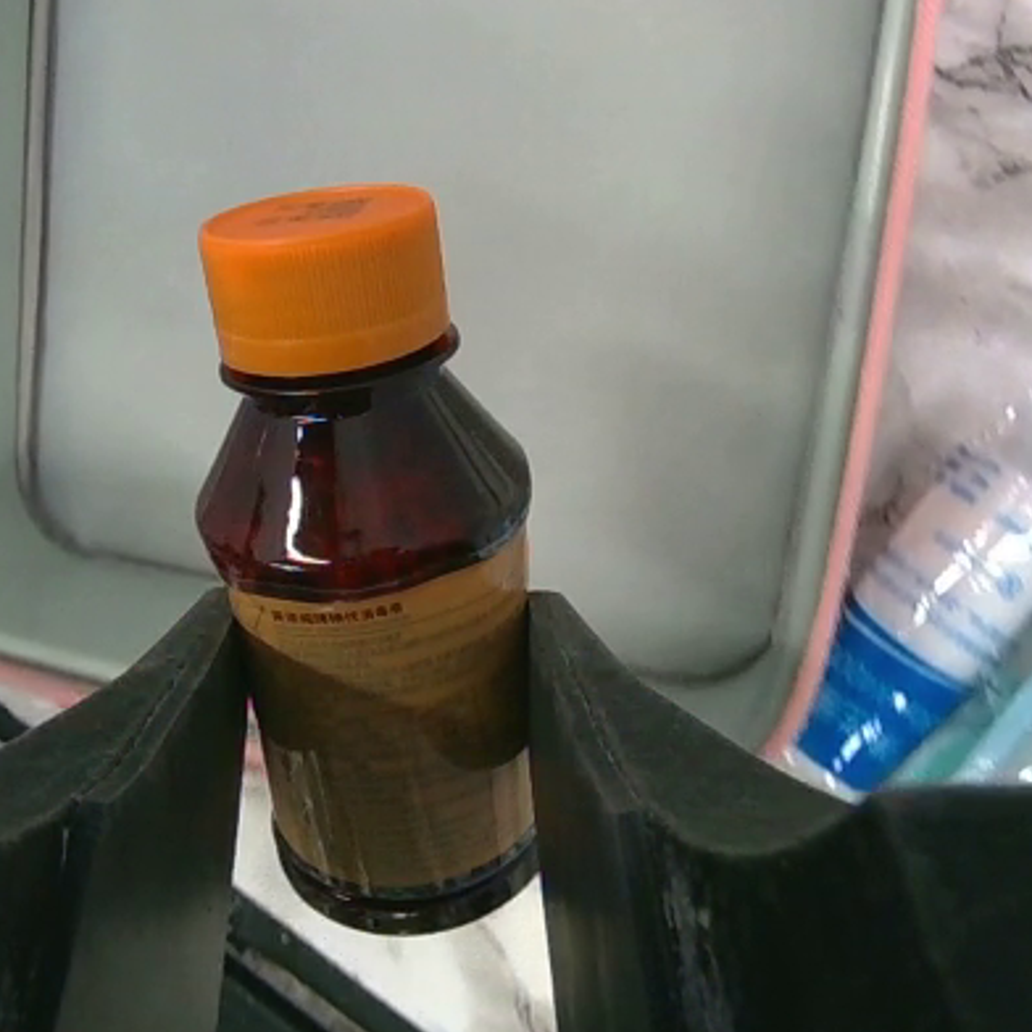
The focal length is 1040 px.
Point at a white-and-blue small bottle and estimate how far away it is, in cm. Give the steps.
Position in the image: (956, 609)
Opposite edges: (882, 550), (1009, 644)
Span in pixels = sqrt((1009 - 882)^2 + (644 - 550)^2) = 158 px
Physical span: about 3.2 cm
Depth = focal length * physical span / span in pixels = 1040 * 3.2 / 158 = 21.1 cm
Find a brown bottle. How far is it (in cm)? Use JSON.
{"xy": [372, 559], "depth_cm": 12.0}
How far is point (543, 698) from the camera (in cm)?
12.3
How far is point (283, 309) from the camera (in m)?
0.11
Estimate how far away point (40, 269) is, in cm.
32.8
